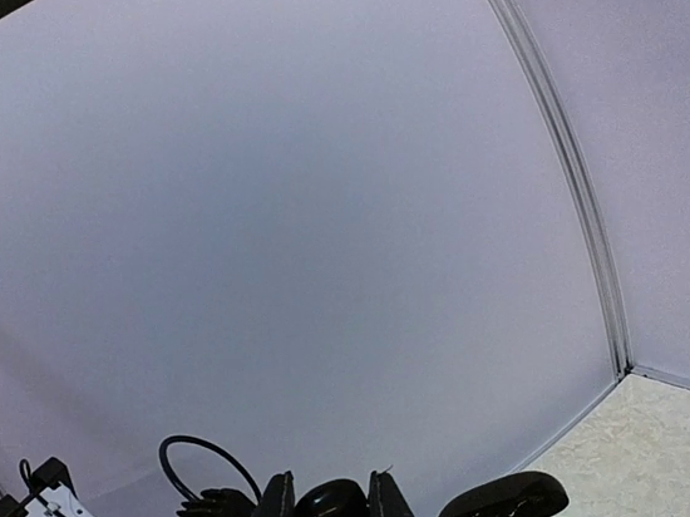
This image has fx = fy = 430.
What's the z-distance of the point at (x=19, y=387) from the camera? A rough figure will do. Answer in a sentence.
The point at (x=19, y=387) appears at a camera distance of 42 centimetres.
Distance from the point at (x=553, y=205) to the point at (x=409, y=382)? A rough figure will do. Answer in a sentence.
The real-world distance between the point at (x=409, y=382) and the point at (x=553, y=205) is approximately 37 centimetres.
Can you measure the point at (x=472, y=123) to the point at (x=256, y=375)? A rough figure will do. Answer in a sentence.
From the point at (x=472, y=123) to the point at (x=256, y=375) it is 46 centimetres.
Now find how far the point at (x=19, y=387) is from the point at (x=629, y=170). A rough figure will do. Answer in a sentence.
In the real scene, the point at (x=629, y=170) and the point at (x=19, y=387) are separated by 91 centimetres, point to point.
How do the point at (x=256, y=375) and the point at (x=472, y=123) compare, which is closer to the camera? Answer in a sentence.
Of the point at (x=256, y=375) and the point at (x=472, y=123), the camera is closer to the point at (x=256, y=375).
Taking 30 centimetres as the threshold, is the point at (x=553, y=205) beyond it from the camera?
Yep
